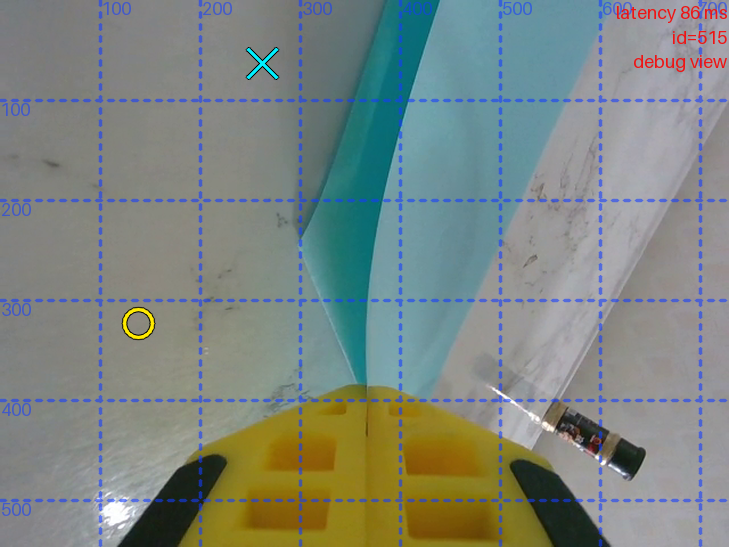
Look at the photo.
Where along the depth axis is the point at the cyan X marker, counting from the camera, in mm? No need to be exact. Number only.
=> 66
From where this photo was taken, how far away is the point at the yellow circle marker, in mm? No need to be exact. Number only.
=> 70
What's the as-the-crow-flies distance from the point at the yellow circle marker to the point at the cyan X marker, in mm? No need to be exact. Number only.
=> 45
